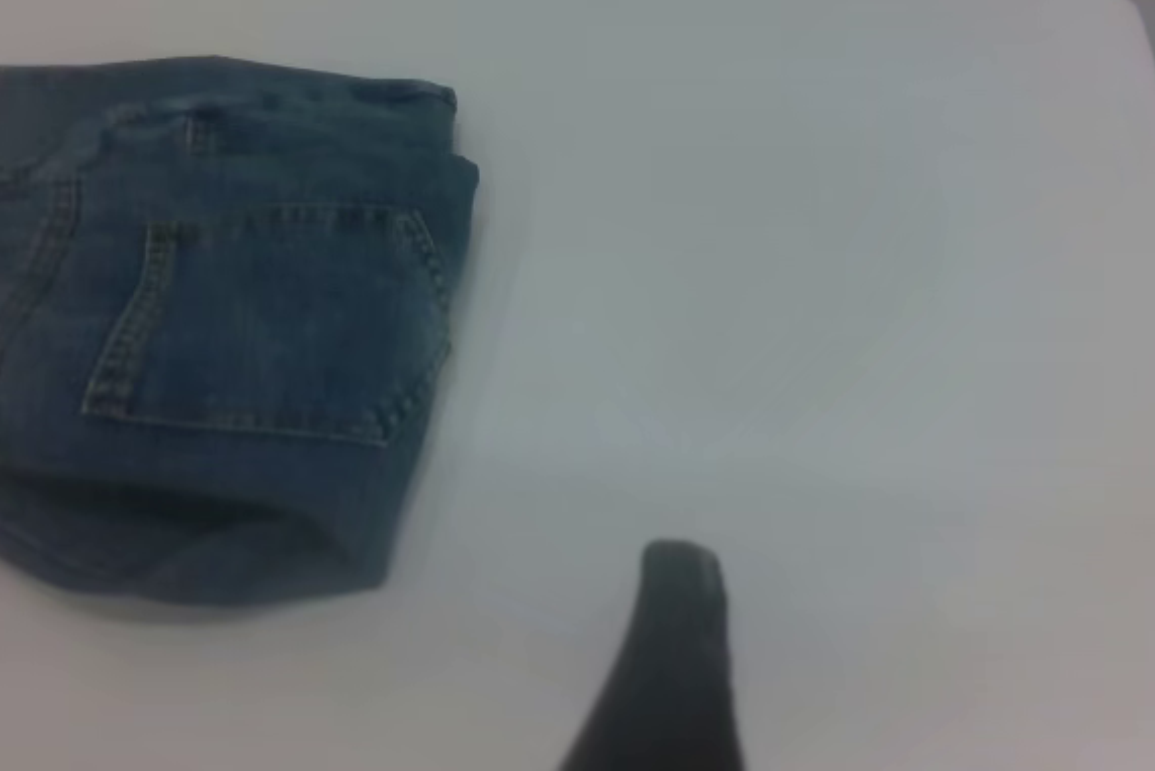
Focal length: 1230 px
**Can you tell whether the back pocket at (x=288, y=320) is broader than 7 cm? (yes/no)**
Yes.

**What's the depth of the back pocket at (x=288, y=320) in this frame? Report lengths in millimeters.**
503

